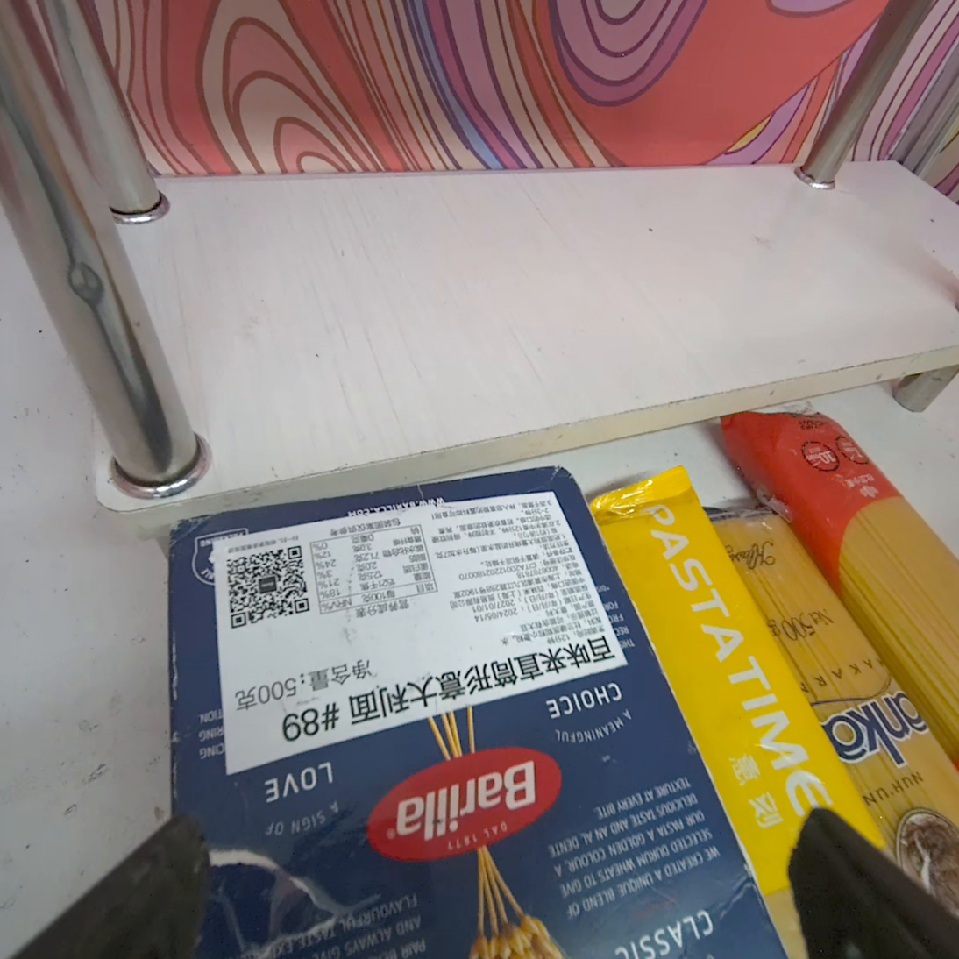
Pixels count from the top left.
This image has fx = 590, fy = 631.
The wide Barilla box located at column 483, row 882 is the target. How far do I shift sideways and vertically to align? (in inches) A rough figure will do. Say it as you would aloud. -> Zero inches to the left / two inches down.
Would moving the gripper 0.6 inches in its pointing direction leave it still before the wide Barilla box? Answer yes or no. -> Yes.
